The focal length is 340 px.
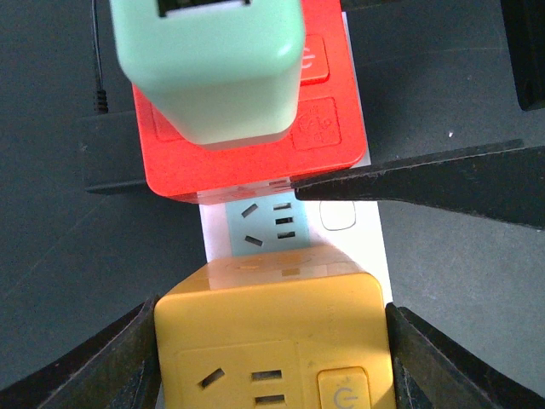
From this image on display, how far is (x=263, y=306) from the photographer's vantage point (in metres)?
0.083

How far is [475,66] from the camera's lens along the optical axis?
0.180 m

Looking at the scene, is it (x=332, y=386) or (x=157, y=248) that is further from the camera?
(x=157, y=248)

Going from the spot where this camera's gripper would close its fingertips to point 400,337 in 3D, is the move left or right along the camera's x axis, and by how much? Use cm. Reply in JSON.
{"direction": "right", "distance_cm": 3.1}

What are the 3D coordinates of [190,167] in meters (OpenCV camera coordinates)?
(-0.022, -0.010, 0.087)

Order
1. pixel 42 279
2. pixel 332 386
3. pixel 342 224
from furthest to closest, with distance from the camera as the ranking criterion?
pixel 42 279, pixel 342 224, pixel 332 386

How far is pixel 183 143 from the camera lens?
0.088m

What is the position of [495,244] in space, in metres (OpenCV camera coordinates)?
(0.120, 0.020, 0.179)

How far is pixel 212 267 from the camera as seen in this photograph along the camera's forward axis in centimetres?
12.5

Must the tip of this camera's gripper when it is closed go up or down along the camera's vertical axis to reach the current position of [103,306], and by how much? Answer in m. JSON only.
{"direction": "down", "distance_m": 0.020}

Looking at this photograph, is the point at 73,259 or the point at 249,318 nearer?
the point at 249,318

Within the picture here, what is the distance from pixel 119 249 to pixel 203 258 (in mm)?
45

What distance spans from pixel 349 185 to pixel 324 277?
0.085ft

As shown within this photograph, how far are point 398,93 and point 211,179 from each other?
0.135 metres

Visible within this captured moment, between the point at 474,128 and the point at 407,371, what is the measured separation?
14.9 cm

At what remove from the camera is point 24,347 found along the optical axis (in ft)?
0.577

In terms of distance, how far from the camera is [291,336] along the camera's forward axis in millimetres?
83

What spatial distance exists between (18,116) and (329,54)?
0.175m

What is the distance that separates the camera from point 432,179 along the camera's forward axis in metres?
0.077

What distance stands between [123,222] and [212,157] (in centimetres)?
11.2

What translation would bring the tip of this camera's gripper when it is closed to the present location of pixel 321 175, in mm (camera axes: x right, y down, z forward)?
(13, -42, 1)

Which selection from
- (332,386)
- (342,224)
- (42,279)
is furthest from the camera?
(42,279)

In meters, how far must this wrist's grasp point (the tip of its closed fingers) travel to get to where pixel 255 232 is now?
0.056

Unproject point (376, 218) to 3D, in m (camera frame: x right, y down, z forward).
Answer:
(0.046, 0.005, 0.147)

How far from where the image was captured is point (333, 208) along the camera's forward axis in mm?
147

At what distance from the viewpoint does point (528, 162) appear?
65mm

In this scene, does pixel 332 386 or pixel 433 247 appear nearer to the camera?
pixel 332 386
